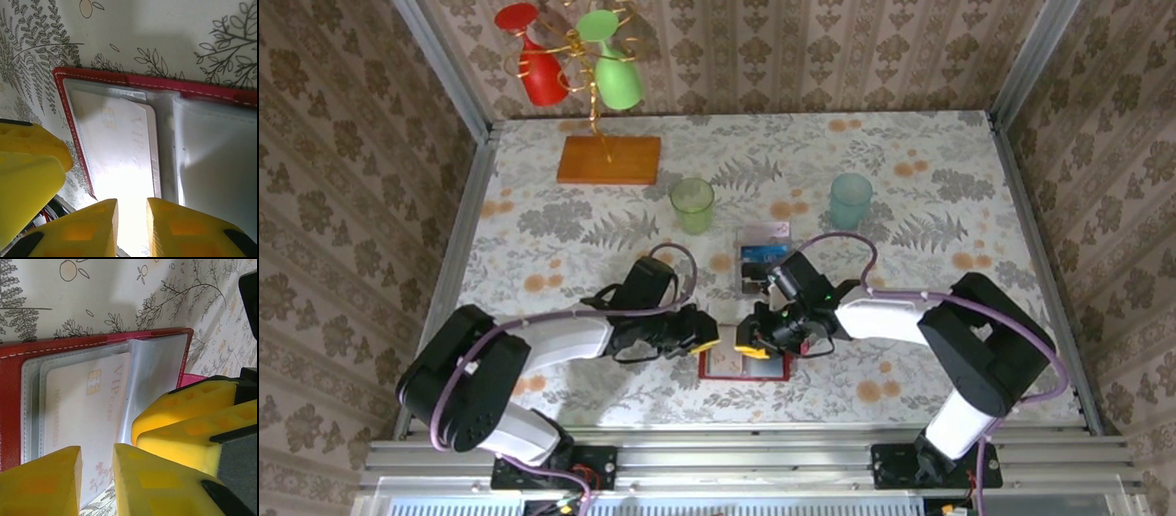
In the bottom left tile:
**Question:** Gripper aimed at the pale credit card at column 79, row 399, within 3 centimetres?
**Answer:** Yes

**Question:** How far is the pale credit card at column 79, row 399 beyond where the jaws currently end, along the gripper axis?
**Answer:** Roughly 2.4 centimetres

